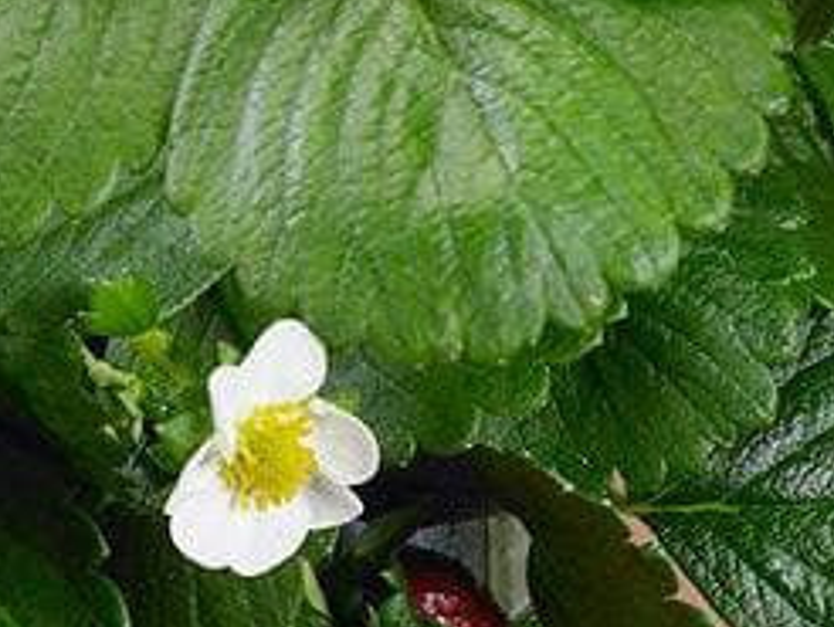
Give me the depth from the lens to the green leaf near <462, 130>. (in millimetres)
It's about 494 millimetres away.
